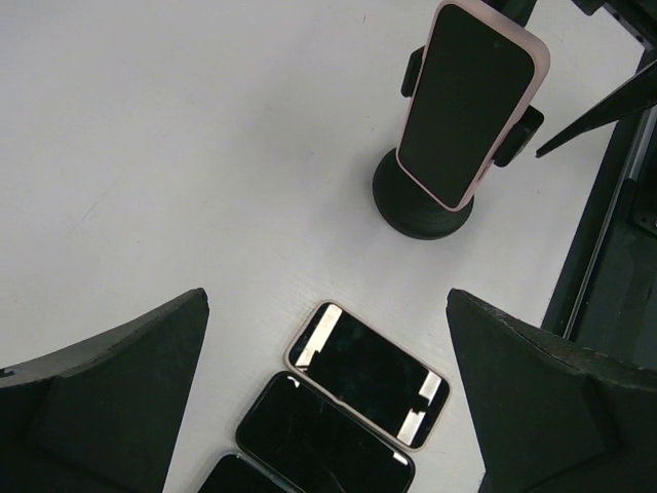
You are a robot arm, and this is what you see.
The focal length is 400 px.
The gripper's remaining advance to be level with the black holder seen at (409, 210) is 8 inches.
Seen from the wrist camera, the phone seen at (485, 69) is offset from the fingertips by 4 inches right.
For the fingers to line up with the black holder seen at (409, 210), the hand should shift 3 inches right.
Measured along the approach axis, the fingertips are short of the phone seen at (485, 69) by 6 inches.
